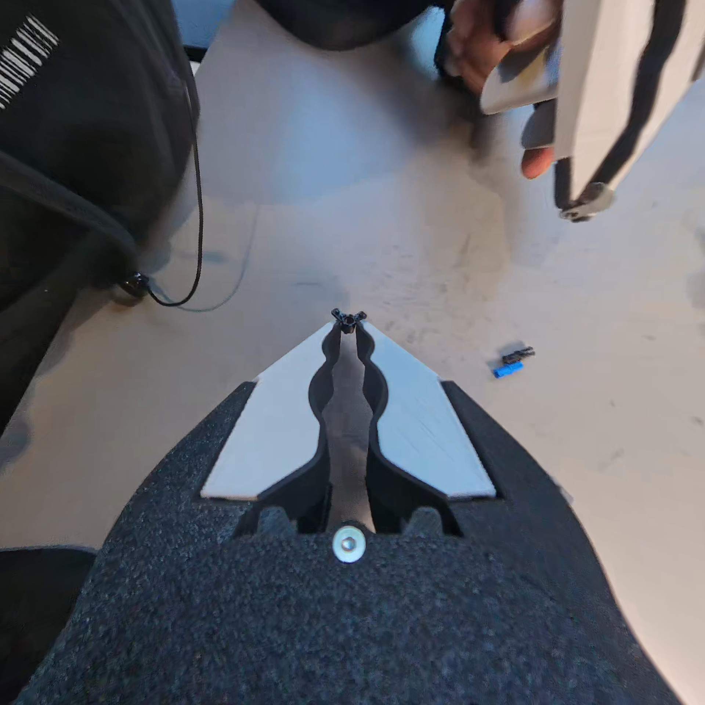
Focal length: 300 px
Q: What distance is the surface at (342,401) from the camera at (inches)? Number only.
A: 6.3
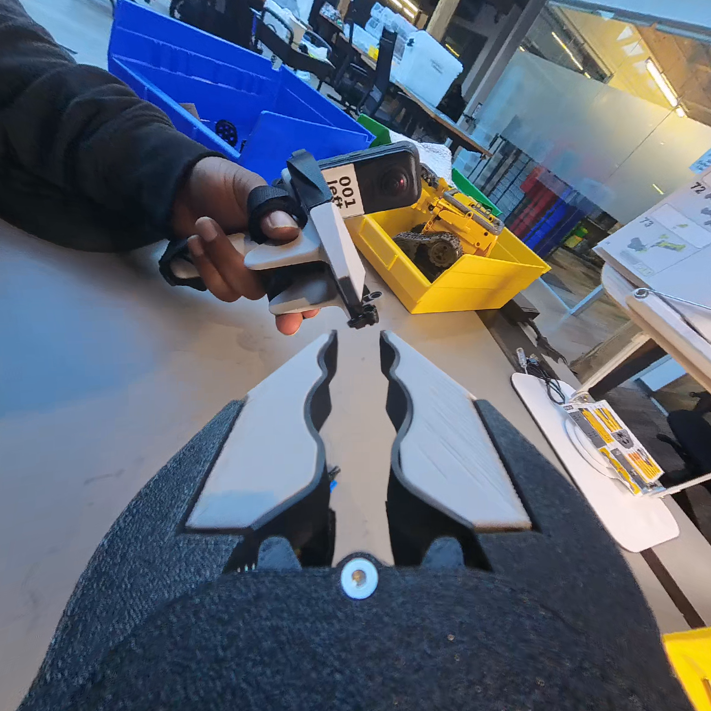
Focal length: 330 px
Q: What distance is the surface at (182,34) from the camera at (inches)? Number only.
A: 17.1
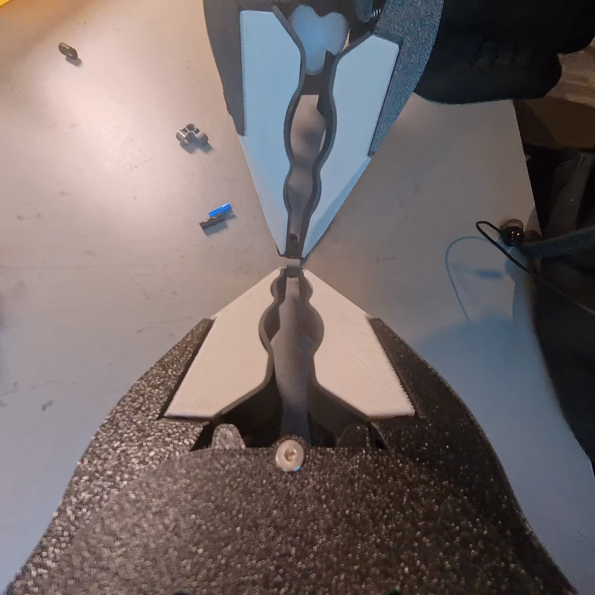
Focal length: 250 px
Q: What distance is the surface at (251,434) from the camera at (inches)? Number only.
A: 5.4
